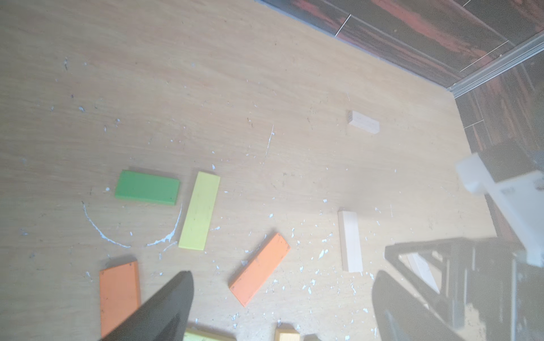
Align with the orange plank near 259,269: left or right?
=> Left.
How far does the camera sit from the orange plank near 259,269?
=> 0.248 m.
